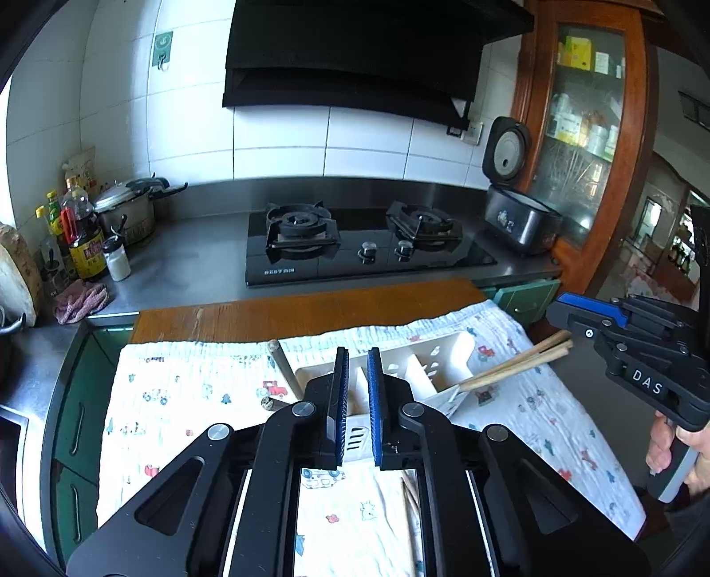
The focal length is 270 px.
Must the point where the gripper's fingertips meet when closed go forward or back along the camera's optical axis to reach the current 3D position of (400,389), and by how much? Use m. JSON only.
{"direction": "back", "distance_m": 0.036}

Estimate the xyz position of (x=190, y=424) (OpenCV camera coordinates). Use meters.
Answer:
(-0.229, 0.188, 0.286)

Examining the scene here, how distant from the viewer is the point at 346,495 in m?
0.250

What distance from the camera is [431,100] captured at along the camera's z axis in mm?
816

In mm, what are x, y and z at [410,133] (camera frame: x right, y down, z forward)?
(201, -595, 934)

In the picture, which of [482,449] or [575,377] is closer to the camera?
[482,449]

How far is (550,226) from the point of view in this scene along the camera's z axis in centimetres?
83.6

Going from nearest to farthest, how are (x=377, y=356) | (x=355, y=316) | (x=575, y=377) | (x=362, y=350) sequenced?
1. (x=377, y=356)
2. (x=362, y=350)
3. (x=355, y=316)
4. (x=575, y=377)

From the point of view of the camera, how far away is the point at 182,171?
2.461 feet

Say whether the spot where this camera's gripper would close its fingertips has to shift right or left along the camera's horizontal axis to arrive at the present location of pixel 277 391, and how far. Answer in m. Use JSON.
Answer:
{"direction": "left", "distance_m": 0.115}

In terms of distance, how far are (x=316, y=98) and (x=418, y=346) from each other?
0.816 m

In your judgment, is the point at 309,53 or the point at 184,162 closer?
the point at 309,53

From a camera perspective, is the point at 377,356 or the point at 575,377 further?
the point at 575,377

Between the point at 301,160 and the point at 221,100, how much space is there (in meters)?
0.372

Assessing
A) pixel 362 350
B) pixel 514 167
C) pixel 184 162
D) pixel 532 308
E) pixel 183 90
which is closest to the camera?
pixel 362 350

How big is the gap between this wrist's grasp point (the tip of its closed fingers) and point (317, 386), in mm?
36

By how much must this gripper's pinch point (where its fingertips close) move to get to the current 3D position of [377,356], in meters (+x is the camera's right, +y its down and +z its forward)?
(0.008, -0.005, -0.016)

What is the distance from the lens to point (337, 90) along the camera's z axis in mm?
718

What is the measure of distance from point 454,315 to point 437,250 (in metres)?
0.325

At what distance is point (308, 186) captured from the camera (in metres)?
0.926

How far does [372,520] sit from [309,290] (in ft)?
1.517

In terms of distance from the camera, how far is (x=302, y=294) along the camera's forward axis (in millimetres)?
571

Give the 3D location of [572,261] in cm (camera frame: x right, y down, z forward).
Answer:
(86.0, -10.3, 85.1)

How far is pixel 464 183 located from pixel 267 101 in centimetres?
90.7

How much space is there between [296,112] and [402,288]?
0.685 meters

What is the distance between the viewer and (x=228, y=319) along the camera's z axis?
18.29 inches

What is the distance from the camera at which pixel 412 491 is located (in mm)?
253
